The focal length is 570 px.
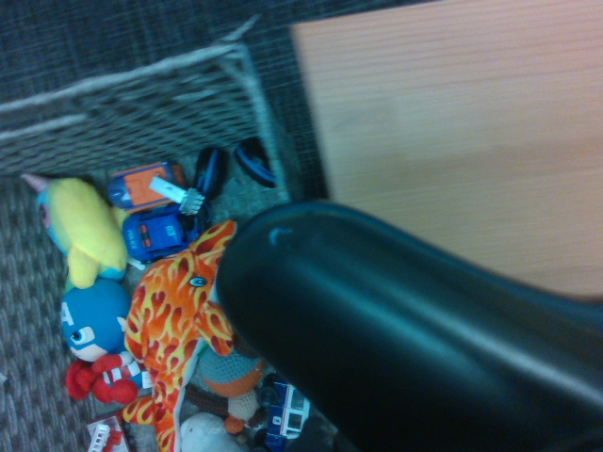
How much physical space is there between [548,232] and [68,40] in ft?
1.379

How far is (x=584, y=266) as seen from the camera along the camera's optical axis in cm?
23.0

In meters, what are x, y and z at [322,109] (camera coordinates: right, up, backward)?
(0.009, 0.048, -0.236)

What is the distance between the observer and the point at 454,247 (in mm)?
233

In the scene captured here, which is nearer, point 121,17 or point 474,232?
point 474,232

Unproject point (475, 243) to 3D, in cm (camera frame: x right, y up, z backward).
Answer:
(7.1, -0.7, -23.3)

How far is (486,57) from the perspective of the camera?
0.230 meters

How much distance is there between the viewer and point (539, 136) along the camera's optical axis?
0.747ft

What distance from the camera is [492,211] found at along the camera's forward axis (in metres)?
0.232

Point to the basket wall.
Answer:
[142,107]

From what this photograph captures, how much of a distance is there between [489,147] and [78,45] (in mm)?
385

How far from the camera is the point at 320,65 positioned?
0.772ft

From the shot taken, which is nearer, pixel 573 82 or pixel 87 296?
pixel 573 82

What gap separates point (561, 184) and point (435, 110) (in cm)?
5.7

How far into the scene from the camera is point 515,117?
230 mm

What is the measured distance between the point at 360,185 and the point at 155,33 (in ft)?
1.041

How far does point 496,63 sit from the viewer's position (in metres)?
0.230
